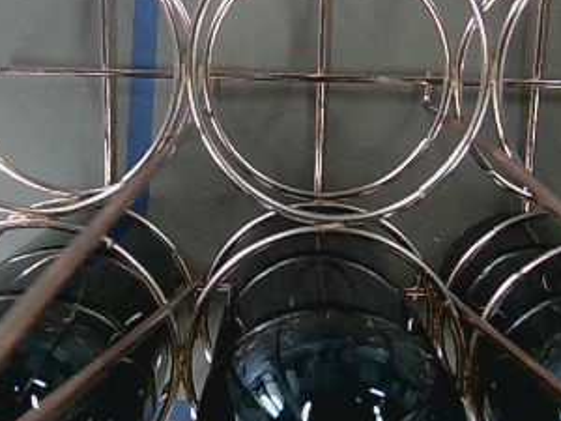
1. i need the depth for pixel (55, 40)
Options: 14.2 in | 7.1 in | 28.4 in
14.2 in
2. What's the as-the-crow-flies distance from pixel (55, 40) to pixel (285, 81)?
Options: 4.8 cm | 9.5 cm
9.5 cm
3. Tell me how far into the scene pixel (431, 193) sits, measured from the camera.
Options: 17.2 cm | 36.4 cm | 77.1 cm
36.4 cm
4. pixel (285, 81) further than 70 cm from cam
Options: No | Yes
No
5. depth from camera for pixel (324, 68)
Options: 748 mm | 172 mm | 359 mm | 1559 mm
359 mm
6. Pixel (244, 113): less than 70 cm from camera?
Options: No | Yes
Yes
